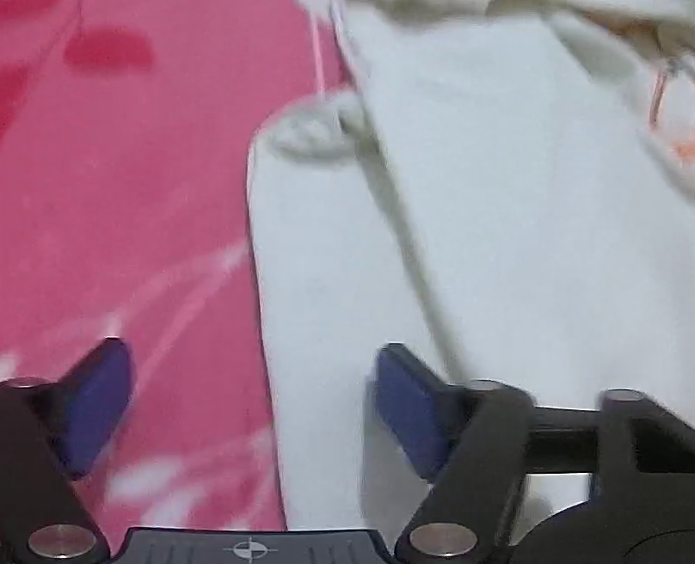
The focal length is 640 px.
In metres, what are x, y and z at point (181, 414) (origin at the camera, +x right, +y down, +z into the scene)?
(-0.042, 0.035, 0.161)

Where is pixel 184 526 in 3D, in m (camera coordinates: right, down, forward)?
(-0.036, 0.058, 0.140)

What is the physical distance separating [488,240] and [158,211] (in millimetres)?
111

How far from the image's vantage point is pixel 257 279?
0.196 metres

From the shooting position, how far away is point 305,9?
0.328m

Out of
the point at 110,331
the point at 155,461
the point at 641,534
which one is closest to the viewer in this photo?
the point at 641,534

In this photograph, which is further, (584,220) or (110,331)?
(584,220)

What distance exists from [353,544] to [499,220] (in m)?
0.168

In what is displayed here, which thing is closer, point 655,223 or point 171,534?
point 171,534

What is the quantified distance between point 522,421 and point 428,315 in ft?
0.315

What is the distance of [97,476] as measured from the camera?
5.66 inches

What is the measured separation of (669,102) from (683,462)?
0.275 meters

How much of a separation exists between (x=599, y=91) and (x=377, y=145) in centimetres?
12.9

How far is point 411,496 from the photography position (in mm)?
152

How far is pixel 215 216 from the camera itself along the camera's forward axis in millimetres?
212

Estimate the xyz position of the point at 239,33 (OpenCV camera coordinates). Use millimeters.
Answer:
(-52, -123, 301)

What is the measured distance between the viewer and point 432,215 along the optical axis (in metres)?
0.214

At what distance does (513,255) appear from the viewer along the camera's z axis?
0.687 ft

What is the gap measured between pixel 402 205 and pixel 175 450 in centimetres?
11.1

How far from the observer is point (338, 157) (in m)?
0.231

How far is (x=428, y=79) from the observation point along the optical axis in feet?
0.865

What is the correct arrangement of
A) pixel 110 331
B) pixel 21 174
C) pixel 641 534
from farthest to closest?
pixel 21 174
pixel 110 331
pixel 641 534

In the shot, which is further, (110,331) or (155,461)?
(110,331)
